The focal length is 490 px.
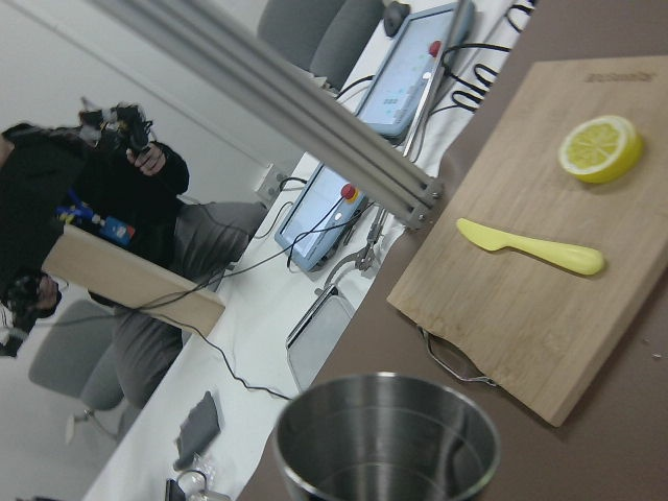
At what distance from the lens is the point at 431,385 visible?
24.0cm

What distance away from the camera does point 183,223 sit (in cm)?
144.1

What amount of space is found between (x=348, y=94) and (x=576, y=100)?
79.0 centimetres

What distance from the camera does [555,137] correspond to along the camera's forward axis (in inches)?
19.31

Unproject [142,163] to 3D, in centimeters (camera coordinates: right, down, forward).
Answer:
(-48.3, -22.6, 122.0)

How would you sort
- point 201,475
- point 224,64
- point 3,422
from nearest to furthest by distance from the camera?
point 224,64
point 201,475
point 3,422

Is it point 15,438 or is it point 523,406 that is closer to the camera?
point 523,406

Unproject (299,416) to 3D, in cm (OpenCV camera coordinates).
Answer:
(-1.7, 8.0, 23.6)

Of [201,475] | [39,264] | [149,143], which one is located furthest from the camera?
[149,143]

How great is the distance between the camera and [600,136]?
424 mm

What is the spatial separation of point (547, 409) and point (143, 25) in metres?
0.457

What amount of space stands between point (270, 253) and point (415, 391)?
36.50 inches

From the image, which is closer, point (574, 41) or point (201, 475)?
point (574, 41)

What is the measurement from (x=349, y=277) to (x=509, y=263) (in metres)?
0.421

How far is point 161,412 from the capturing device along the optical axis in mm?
1172

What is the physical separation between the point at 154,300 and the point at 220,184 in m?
1.422

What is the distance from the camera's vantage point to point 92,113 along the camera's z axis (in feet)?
3.325

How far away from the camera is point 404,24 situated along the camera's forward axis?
42.75 inches

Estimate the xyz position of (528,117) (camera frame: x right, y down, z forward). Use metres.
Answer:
(0.213, -0.149, 0.533)

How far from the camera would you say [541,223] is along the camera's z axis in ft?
1.485

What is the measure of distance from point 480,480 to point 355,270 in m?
0.656

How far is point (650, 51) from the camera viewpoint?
1.535ft

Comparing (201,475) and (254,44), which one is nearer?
(254,44)
